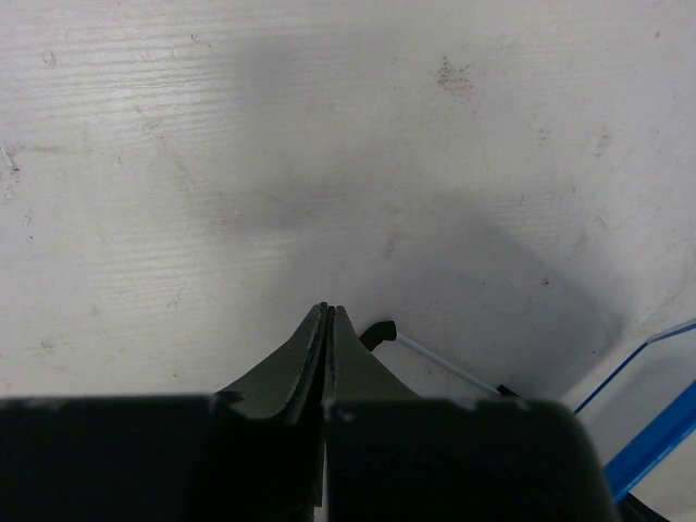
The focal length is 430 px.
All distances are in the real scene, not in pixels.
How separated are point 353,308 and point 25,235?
0.513 ft

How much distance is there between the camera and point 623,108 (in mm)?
218

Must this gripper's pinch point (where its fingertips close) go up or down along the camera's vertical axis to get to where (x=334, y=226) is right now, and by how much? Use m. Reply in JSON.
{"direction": "up", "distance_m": 0.036}

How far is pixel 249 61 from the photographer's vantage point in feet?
0.582

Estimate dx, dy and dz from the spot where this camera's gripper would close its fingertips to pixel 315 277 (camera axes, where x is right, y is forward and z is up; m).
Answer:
(-0.010, 0.071, 0.011)

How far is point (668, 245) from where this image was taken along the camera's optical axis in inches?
10.17

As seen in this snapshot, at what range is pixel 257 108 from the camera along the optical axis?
0.606ft

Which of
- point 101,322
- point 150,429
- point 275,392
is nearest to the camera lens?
point 150,429

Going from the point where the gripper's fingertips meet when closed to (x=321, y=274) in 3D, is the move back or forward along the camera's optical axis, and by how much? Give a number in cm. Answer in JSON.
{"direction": "forward", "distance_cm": 7.1}

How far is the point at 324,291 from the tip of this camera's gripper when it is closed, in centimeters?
7.5

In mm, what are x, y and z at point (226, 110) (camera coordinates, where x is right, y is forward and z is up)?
(-51, 183, 67)

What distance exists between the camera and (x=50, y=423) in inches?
1.24

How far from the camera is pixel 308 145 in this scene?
195 millimetres

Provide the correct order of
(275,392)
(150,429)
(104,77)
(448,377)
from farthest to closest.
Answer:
(448,377)
(104,77)
(275,392)
(150,429)

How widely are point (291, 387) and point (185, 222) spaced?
0.142 meters

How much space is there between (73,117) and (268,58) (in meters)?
0.083

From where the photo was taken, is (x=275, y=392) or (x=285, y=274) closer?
(x=275, y=392)

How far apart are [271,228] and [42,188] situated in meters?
0.098

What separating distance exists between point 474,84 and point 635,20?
85 millimetres

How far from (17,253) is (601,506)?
0.751ft

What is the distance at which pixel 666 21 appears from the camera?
20.5cm

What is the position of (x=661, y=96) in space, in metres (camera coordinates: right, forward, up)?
(0.164, 0.220, 0.088)

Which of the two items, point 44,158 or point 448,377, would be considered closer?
point 44,158

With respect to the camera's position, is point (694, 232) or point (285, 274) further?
point (694, 232)

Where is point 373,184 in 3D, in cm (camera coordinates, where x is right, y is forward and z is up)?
(1.3, 20.8, 3.9)

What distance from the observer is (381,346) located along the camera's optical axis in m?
0.244

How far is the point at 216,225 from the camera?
20.1 cm
